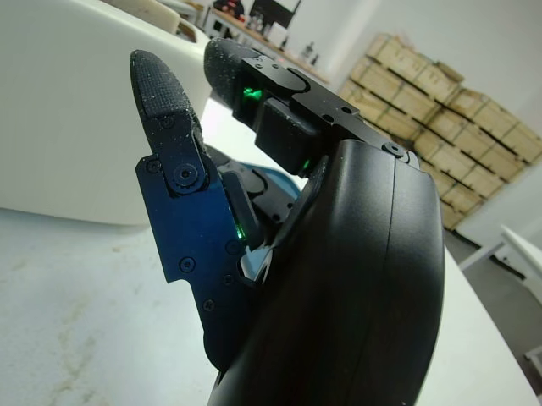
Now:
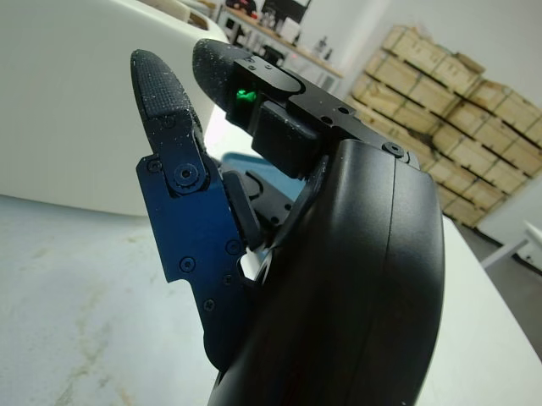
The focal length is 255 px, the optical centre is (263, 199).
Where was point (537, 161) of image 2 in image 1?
[513, 166]
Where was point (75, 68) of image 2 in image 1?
[60, 77]
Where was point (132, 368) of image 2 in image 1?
[116, 382]
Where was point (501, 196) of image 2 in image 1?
[479, 200]
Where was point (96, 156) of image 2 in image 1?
[79, 166]
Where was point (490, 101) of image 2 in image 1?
[469, 109]
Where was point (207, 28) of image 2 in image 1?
[194, 39]
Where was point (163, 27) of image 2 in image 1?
[151, 39]
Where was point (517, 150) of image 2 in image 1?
[494, 155]
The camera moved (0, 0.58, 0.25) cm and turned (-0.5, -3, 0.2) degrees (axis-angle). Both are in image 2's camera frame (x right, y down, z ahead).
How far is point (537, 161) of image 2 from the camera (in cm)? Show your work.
Match in image 1: (513, 166)
Lens distortion: too large to triangulate
Estimated depth ≈ 249.5 cm
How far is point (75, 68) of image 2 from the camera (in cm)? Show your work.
Match in image 1: (60, 77)
Lens distortion: small
Without the rotation = (60, 77) rotated by (0.5, 3, -0.2) degrees = (80, 80)
Parallax in y = 80 - 68 = 12 px
Pixels from centre = 80 - 199 = -119 px
Depth = (focal length · move down - pixels from centre · move ahead) / parallax = (255 · 0.58 - (-119) · 0.25) / 12 = (147.9 - (-29.75)) / 12 = 177.65 / 12 = 14.8 cm
